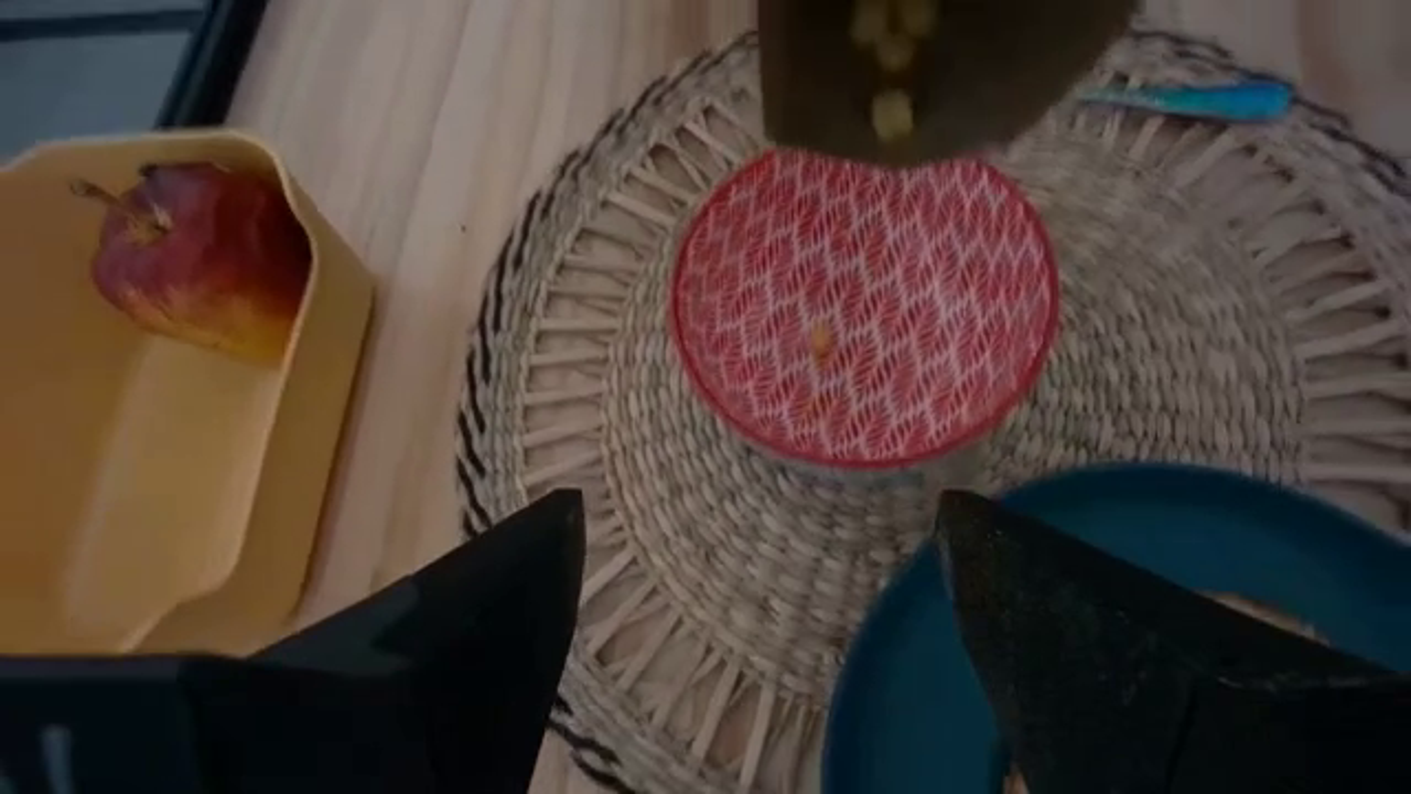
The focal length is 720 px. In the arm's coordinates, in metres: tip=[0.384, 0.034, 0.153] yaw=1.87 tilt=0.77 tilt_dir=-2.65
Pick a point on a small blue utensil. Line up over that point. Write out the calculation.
Small blue utensil: at (1257, 100)
Going straight down, the gripper lands at: (825, 628)
Error right in the image ≈ 0.184 m
Error up in the image ≈ 0.193 m
Image right, in the arm's axes = (cos(yaw), sin(yaw)) = (cos(1.87), sin(1.87)) = (-0.295, 0.956)
Image up, in the arm's axes = (-sin(yaw), cos(yaw)) = (-0.956, -0.295)
Move = error right · image right + error up · image up = 0.184 · (-0.295, 0.956) + 0.193 · (-0.956, -0.295) = (-0.239, 0.119) m
Goal = tip + move = (0.384, 0.034) + (-0.239, 0.119) = (0.145, 0.153) m
Distance to move = √((-0.239)² + 0.119²) = 0.267 m
Lined up before the move (within 0.02 m)? 0.267 ≥ 0.02, so no
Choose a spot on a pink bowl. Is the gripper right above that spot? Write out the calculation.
Pink bowl: at (865, 283)
Going straight down, the gripper lands at: (825, 628)
Error right in the image ≈ 0.022 m
Error up in the image ≈ 0.100 m
Image right, in the arm's axes = (cos(yaw), sin(yaw)) = (cos(1.87), sin(1.87)) = (-0.295, 0.956)
Image up, in the arm's axes = (-sin(yaw), cos(yaw)) = (-0.956, -0.295)
Move = error right · image right + error up · image up = 0.022 · (-0.295, 0.956) + 0.100 · (-0.956, -0.295) = (-0.102, -0.008) m
Goal = tip + move = (0.384, 0.034) + (-0.102, -0.008) = (0.282, 0.026) m
Distance to move = √((-0.102)² + (-0.008)²) = 0.102 m
Lined up (within 0.02 m)? 0.102 ≥ 0.02, so no
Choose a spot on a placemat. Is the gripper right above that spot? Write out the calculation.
Placemat: at (1231, 228)
Going straight down, the gripper lands at: (825, 628)
Error right in the image ≈ 0.164 m
Error up in the image ≈ 0.141 m
Image right, in the arm's axes = (cos(yaw), sin(yaw)) = (cos(1.87), sin(1.87)) = (-0.295, 0.956)
Image up, in the arm's axes = (-sin(yaw), cos(yaw)) = (-0.956, -0.295)
Move = error right · image right + error up · image up = 0.164 · (-0.295, 0.956) + 0.141 · (-0.956, -0.295) = (-0.183, 0.115) m
Goal = tip + move = (0.384, 0.034) + (-0.183, 0.115) = (0.201, 0.149) m
Distance to move = √((-0.183)² + 0.115²) = 0.216 m
Lined up (within 0.02 m)? 0.216 ≥ 0.02, so no
